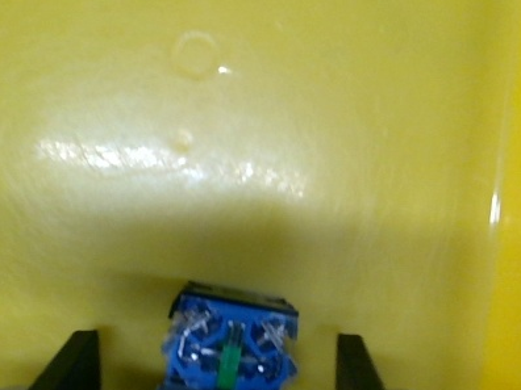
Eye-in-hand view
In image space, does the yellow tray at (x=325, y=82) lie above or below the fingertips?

above

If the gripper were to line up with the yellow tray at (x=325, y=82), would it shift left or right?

right

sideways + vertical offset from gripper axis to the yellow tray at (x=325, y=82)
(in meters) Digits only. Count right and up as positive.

(0.035, 0.088)

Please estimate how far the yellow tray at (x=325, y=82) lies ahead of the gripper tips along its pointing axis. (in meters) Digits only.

0.017

